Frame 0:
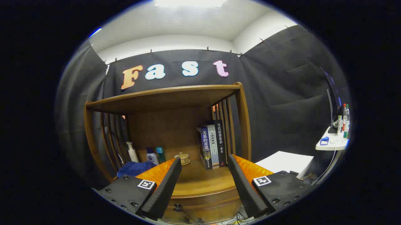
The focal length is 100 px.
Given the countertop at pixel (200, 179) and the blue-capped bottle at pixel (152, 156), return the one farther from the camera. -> blue-capped bottle
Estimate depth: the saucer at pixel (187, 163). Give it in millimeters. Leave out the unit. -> 479
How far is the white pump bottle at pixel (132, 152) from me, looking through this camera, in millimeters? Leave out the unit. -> 409
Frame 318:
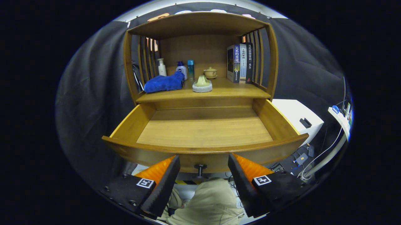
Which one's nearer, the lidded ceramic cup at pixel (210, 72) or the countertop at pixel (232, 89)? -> countertop
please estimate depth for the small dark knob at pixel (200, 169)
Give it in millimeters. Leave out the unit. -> 170
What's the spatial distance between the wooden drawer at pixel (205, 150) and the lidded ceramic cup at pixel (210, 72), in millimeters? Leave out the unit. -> 477
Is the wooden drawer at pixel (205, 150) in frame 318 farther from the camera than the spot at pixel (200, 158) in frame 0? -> no
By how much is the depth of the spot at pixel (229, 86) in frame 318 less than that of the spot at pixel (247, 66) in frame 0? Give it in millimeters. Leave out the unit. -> 805
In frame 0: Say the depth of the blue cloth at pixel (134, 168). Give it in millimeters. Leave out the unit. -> 308
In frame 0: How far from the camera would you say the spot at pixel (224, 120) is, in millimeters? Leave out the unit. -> 415
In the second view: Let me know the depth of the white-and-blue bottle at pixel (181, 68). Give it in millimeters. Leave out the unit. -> 486
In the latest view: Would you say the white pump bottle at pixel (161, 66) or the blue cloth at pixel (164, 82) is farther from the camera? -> white pump bottle
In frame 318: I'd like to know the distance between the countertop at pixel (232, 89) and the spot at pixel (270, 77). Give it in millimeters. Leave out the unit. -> 160
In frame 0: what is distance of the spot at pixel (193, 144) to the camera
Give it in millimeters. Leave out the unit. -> 563
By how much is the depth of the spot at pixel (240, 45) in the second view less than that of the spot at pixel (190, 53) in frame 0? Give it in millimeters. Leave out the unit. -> 736
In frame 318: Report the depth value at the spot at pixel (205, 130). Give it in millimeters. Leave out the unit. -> 346
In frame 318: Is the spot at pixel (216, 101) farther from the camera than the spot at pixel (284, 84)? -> no
